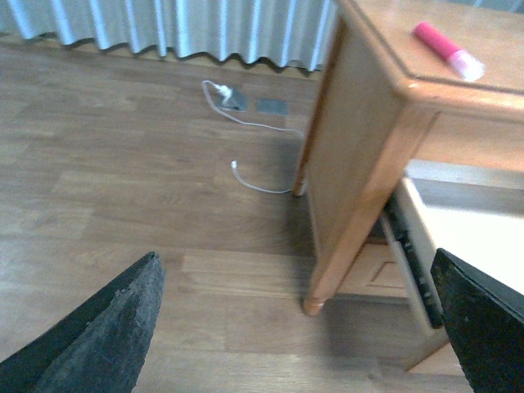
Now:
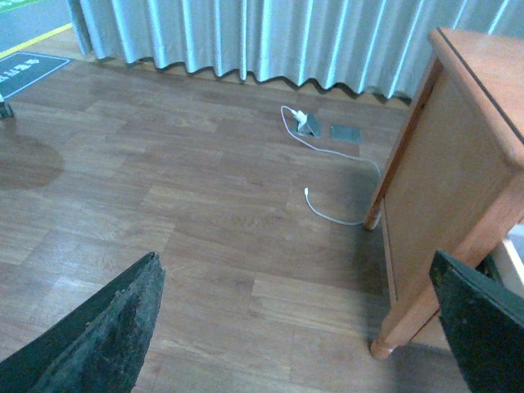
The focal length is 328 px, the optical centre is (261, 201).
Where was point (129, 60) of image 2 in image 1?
[27, 36]
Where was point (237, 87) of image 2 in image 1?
[157, 64]
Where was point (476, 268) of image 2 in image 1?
[383, 209]
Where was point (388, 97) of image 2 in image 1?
[310, 69]
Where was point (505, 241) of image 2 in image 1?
[404, 178]
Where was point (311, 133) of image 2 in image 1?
[236, 108]
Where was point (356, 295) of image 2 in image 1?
[287, 260]
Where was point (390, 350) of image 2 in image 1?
[321, 305]
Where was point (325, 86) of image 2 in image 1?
[248, 61]
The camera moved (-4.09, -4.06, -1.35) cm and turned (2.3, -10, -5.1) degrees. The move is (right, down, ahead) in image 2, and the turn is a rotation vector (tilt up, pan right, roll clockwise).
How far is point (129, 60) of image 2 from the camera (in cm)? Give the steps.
In image 1: (27, 36)
Lens distortion: small
Without the rotation = (27, 36) rotated by (-2.3, 10, 5.1) degrees = (121, 51)
Shift in y = 51 − 60 = -9 px, too small to triangulate
Depth by eye ≈ 163.1 cm
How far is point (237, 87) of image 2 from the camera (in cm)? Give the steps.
In image 1: (157, 64)
Lens distortion: small
Without the rotation = (157, 64) rotated by (-2.3, 10, 5.1) degrees = (230, 78)
Shift in y = 78 − 87 = -9 px, too small to triangulate
Depth by eye ≈ 158.3 cm
